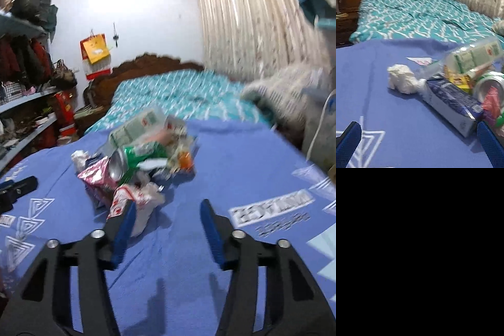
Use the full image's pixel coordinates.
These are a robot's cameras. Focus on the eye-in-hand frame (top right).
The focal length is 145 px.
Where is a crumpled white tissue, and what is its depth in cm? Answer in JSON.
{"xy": [401, 78], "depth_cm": 27.3}
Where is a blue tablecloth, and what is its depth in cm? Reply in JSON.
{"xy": [400, 133], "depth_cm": 21.3}
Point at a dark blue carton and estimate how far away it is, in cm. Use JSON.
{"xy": [450, 104], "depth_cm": 21.8}
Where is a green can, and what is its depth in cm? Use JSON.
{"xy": [493, 87], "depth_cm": 21.5}
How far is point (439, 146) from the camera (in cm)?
20.1
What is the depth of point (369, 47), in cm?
47.0
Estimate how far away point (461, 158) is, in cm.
18.5
